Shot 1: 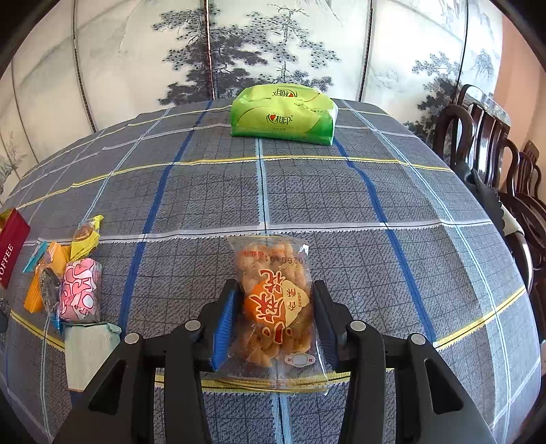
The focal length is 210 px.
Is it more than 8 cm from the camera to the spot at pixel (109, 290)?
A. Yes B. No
A
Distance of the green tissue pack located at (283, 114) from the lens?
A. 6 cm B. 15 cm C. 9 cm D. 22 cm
D
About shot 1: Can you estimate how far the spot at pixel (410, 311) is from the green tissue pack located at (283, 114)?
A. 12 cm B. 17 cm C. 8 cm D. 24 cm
D
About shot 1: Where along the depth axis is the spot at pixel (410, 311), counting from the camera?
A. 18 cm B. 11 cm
B
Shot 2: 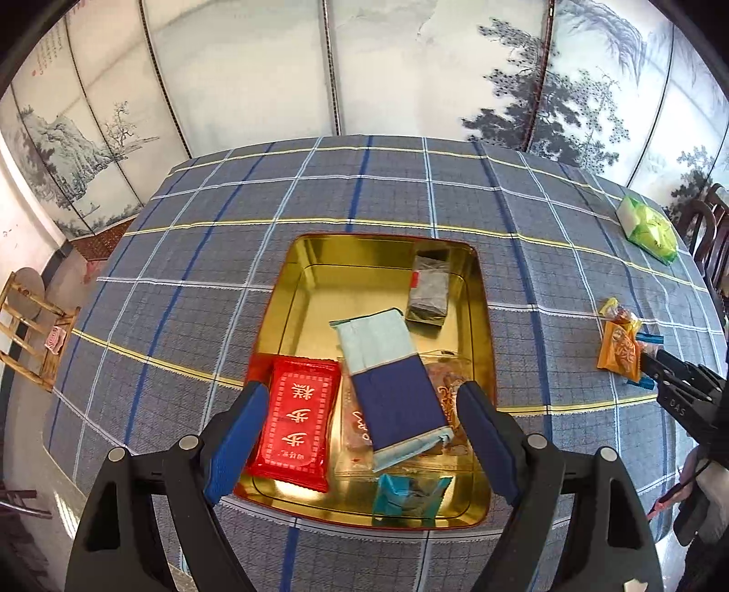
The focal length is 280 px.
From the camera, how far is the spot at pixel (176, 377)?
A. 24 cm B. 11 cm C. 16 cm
A
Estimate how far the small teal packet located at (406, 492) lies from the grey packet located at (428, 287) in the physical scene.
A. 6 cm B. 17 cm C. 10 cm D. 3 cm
B
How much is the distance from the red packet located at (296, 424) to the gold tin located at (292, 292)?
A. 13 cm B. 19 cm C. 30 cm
A
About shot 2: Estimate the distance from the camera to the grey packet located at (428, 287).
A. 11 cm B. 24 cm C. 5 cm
B
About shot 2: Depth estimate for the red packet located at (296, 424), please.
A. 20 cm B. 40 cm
A
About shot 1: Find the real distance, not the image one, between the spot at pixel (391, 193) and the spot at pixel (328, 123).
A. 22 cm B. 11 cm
B
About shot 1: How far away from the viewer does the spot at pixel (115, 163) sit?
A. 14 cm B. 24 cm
B
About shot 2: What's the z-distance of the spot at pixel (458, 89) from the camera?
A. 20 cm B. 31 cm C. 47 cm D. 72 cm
C
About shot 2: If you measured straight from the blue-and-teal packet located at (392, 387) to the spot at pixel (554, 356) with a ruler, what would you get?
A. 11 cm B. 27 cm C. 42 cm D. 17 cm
D
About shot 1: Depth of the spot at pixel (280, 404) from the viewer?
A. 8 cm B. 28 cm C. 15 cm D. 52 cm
A
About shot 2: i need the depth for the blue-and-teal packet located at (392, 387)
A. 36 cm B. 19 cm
B
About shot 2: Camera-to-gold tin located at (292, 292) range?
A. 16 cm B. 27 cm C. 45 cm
B
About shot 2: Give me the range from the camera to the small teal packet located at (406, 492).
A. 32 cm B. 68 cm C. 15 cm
C
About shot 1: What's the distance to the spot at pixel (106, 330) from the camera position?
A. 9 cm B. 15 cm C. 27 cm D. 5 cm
A
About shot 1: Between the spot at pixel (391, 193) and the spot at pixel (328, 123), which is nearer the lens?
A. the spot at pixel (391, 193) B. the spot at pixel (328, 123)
A
